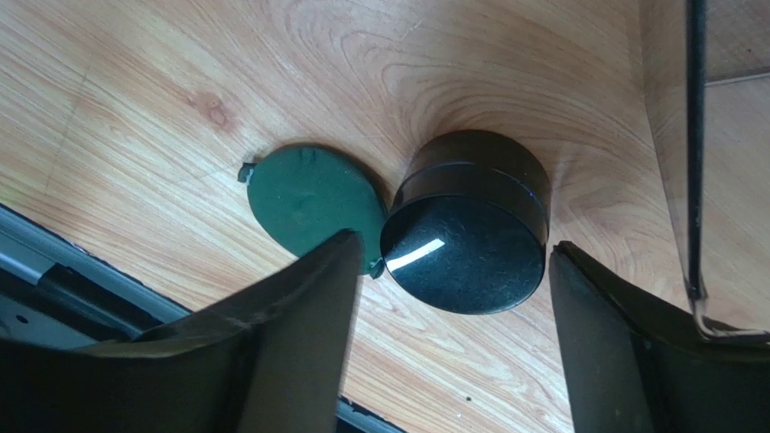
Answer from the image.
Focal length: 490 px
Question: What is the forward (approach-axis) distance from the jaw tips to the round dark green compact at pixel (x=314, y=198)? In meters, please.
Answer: Around 0.02 m to go.

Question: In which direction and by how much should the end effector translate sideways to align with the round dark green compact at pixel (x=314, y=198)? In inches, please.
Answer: 2 in left, roughly.

